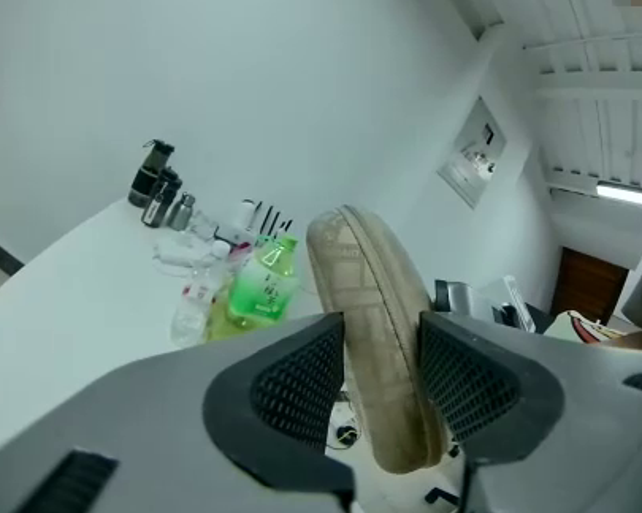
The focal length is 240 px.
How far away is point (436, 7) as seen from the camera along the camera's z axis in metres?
0.843

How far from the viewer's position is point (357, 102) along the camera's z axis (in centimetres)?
102.7

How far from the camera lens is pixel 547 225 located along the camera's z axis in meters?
2.365

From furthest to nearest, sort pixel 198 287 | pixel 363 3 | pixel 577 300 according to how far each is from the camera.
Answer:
pixel 577 300 > pixel 363 3 > pixel 198 287

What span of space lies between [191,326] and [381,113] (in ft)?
3.988

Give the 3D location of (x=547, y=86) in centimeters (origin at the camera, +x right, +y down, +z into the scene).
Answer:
(169.5, -124.8, 98.6)

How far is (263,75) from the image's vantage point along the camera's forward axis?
87.2 centimetres

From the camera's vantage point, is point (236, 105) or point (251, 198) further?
point (251, 198)

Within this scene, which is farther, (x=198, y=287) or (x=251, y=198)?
(x=251, y=198)

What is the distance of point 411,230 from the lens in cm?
123.6

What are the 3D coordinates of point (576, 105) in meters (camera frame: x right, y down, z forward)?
(2.049, -1.151, 0.976)

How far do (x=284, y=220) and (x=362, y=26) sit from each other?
1080 mm

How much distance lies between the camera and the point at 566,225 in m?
2.333

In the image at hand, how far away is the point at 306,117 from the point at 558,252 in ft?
15.325

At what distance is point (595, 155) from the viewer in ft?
4.096

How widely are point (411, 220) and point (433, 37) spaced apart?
1.164 m

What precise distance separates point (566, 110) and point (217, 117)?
2608 millimetres

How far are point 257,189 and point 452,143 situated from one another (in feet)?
3.469

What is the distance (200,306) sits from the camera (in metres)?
0.452

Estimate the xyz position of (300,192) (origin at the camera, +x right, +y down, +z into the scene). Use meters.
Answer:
(-0.107, -0.308, 1.157)

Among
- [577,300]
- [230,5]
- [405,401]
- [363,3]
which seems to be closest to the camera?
[405,401]

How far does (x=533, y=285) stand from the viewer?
2727 millimetres

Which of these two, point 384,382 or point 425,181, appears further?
point 425,181
